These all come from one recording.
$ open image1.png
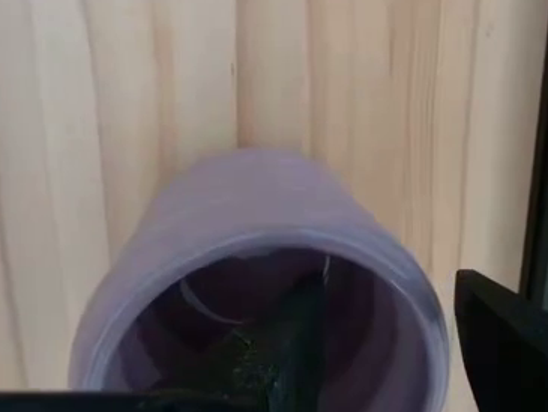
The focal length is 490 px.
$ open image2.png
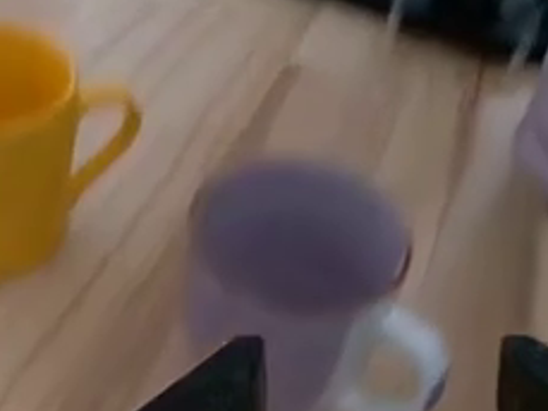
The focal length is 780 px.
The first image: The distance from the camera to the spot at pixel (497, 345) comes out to 3.1 inches.
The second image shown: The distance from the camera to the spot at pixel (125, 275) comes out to 15.8 inches.
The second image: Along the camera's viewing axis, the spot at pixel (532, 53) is 24.9 inches out.
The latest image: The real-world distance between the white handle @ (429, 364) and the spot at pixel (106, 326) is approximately 6.6 inches.
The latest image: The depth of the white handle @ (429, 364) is 11.2 inches.
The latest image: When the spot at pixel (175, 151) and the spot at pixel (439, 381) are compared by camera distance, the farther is the spot at pixel (175, 151).
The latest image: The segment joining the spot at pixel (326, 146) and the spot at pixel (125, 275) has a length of 6.8 inches.
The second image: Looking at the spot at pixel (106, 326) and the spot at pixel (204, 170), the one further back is the spot at pixel (204, 170).
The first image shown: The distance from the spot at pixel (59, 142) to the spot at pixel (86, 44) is 1.5 inches.
